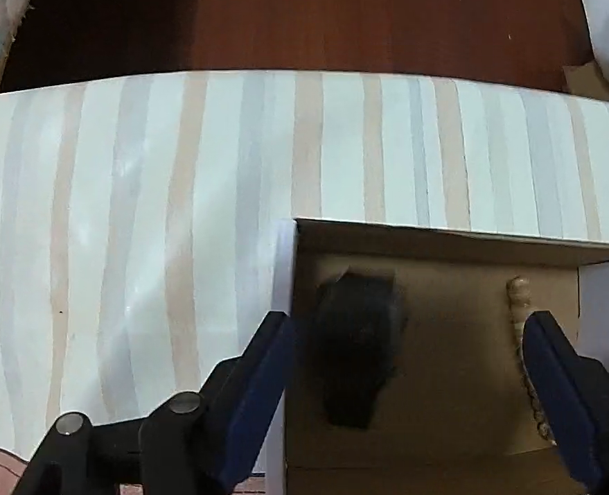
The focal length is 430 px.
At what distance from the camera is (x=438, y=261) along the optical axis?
21.3cm

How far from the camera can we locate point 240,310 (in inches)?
8.21

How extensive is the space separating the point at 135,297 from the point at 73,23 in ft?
2.56

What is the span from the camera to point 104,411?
19.4cm

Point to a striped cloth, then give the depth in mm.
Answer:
(127, 234), 209 mm

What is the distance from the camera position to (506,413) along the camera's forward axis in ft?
0.68

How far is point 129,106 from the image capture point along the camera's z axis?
22.0 cm

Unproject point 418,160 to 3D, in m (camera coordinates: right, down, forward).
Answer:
(0.061, -0.047, 0.223)

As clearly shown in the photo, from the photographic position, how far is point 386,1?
72.7 centimetres

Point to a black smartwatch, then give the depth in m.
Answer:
[359,345], 0.157 m

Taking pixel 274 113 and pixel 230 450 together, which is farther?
pixel 274 113

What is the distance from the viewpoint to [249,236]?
0.695 ft

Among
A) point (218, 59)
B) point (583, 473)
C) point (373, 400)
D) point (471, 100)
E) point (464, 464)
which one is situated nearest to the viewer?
point (583, 473)

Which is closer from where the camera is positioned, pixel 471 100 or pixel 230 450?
pixel 230 450

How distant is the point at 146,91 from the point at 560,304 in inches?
10.60

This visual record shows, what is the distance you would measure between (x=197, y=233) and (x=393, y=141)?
115mm

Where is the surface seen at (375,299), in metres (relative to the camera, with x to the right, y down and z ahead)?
(0.027, 0.020, 0.163)

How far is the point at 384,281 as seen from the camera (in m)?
0.17

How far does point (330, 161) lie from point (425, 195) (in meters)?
0.05
